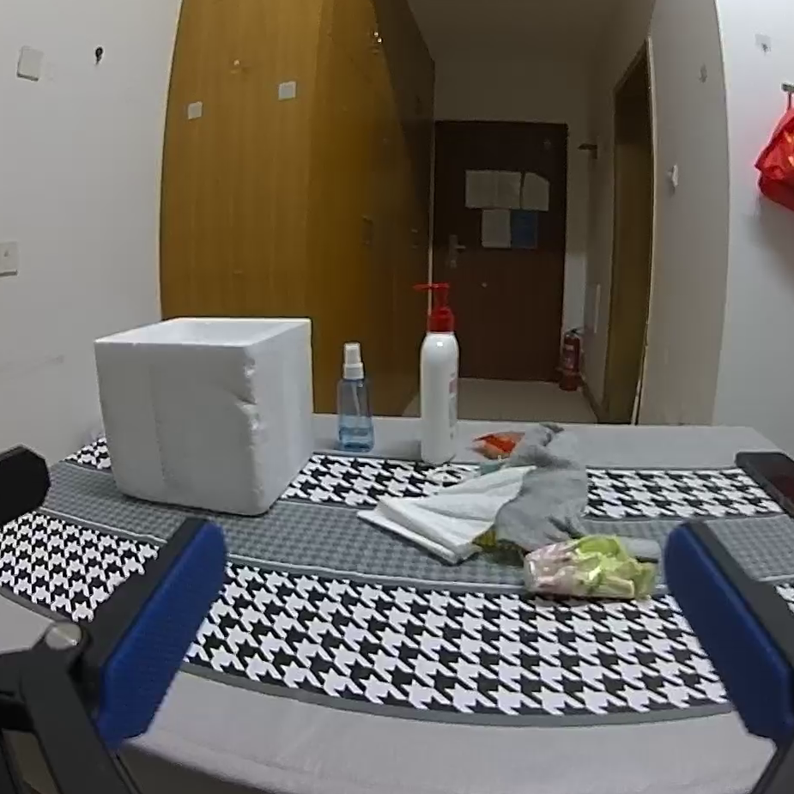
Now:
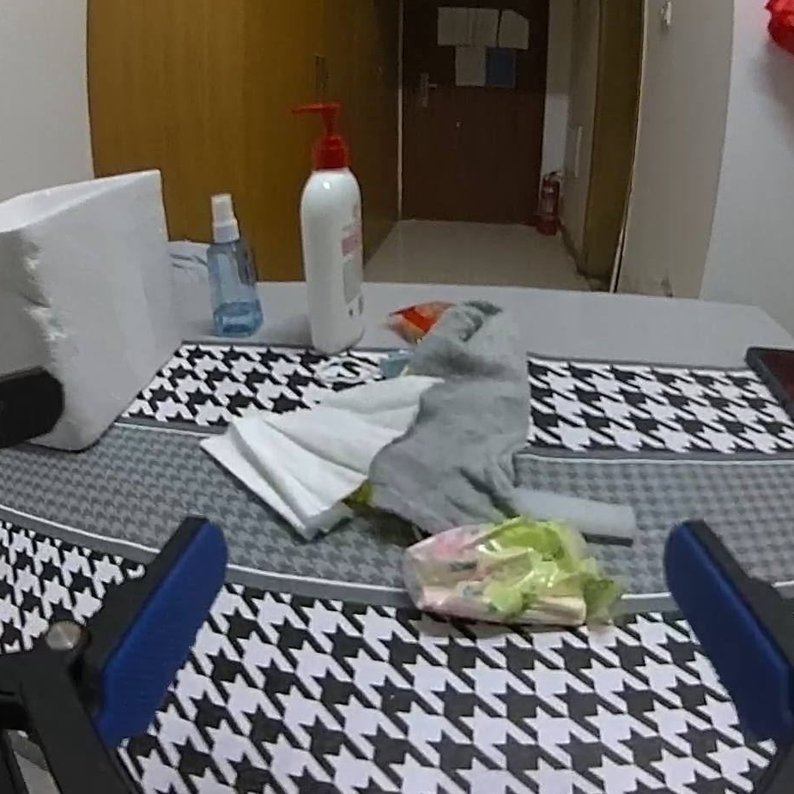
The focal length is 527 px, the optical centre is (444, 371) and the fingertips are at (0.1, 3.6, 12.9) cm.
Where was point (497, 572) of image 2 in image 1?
[580, 566]
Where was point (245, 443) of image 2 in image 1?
[394, 511]
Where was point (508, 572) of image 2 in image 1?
[586, 566]
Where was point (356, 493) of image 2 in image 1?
[484, 534]
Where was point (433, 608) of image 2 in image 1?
[544, 587]
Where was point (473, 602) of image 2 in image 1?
[570, 577]
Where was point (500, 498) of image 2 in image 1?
[576, 533]
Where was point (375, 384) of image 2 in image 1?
[480, 478]
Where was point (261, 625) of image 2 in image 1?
[433, 607]
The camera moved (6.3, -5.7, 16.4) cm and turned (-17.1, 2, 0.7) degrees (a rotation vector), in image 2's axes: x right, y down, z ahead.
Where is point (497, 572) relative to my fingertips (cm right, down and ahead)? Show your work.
Same point in image 1: (580, 566)
Lens distortion: large, but it mostly cancels out here
Without the rotation = (580, 566) rotated by (17.1, -2, -0.7) degrees = (554, 398)
Disparity in y = 398 - 572 = -174 px
Pixels from centre = 398 - 371 = 27 px
Depth = (focal length * move down - pixels from centre * move ahead) / disparity = (527 * (-5.7) - 27 * 16.4) / (-174) = (-3003.9 - 442.8) / (-174) = -3446.7 / (-174) = 19.8 cm
Right of the camera: about 2.1 cm
Down from the camera: about 8.0 cm
From the fingertips = (right, down, depth) - fingertips = (2.1, 8.0, 19.8) - (0.1, 3.6, 12.9) = (2.0, 4.4, 6.9) cm
Would the fingertips close on that exact spot? no
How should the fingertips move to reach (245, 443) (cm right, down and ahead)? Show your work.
Same point in image 1: (394, 511)
Lens distortion: too large to triangulate
Depth: about 30.2 cm
Right of the camera: about -12.1 cm
Down from the camera: about 4.4 cm
From the fingertips = (right, down, depth) - fingertips = (-12.1, 4.4, 30.2) - (0.1, 3.6, 12.9) = (-12.2, 0.8, 17.3) cm
Would the fingertips close on that exact spot? no
